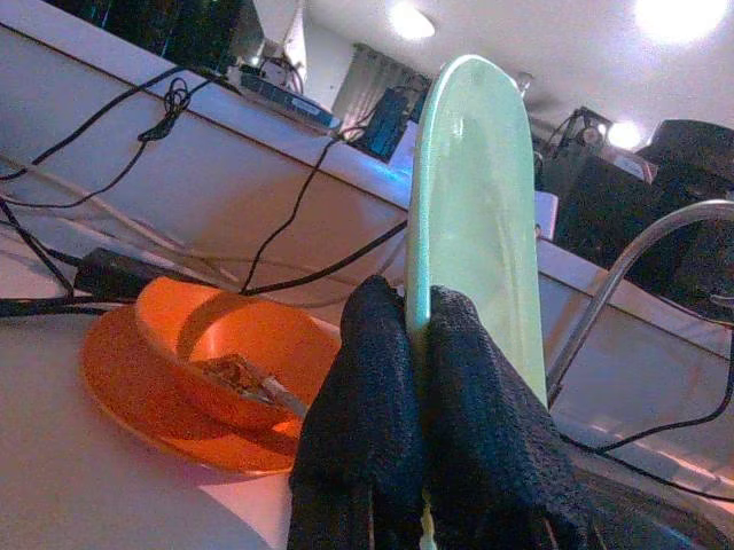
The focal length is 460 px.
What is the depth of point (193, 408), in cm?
31.9
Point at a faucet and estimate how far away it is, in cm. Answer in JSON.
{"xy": [717, 209], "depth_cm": 41.8}
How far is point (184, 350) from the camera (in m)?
0.368
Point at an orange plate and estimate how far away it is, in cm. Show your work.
Location: (225, 446)
Edges: (86, 338), (280, 471)
Size in pixels = √((280 − 86)² + (471 − 338)²) = 235 px
Actual size ≈ 16.9 cm
Depth = focal length × actual size ÷ size in pixels = 460 × 16.9 ÷ 235 = 33.1 cm
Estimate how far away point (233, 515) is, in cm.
26.5
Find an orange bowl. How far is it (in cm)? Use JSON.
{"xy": [189, 321], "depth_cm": 38.3}
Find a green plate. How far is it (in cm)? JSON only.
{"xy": [470, 218], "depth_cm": 18.7}
